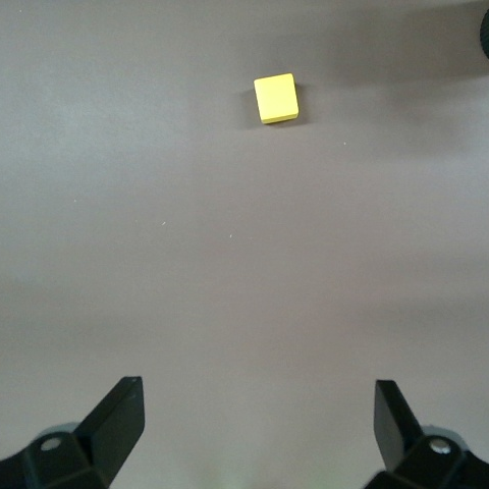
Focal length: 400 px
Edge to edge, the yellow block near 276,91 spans 5 cm.
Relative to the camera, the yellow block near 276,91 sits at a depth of 50 cm.
